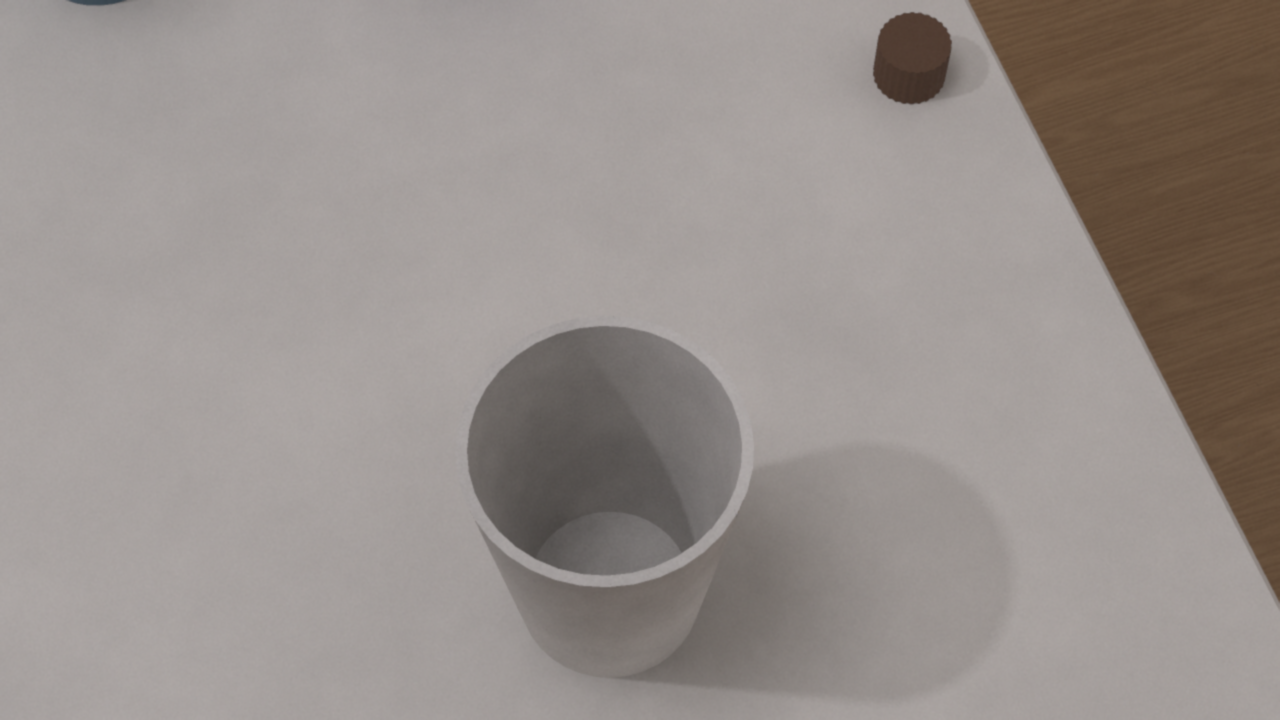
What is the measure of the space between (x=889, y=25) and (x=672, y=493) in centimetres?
18.2

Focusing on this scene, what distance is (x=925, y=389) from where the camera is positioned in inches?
27.24

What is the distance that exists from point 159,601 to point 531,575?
149 mm

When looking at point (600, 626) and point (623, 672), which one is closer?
point (600, 626)

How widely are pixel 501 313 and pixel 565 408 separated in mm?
92

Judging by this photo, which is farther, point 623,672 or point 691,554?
point 623,672

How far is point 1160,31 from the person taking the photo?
1.571 metres

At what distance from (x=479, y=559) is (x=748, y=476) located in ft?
0.410

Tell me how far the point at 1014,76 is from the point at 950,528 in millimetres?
930

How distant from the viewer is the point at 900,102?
0.739 meters

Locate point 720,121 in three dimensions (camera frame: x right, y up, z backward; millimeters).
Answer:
(26, 77, -736)

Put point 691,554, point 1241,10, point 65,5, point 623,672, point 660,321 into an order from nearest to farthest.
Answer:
point 691,554, point 623,672, point 660,321, point 65,5, point 1241,10

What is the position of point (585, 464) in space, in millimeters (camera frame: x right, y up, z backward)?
(-15, -30, -645)

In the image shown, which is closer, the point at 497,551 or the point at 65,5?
the point at 497,551

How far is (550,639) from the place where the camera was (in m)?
0.627

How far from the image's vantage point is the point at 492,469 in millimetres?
604

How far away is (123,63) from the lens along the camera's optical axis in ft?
2.449

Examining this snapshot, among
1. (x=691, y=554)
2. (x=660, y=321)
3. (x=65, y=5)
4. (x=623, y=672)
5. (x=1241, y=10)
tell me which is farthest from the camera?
(x=1241, y=10)

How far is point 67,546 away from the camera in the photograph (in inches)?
26.33

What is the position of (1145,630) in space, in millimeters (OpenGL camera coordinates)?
(145, -78, -657)

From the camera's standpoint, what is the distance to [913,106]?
739 millimetres

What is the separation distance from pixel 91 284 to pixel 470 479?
7.72 inches

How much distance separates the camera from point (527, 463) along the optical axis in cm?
62.7
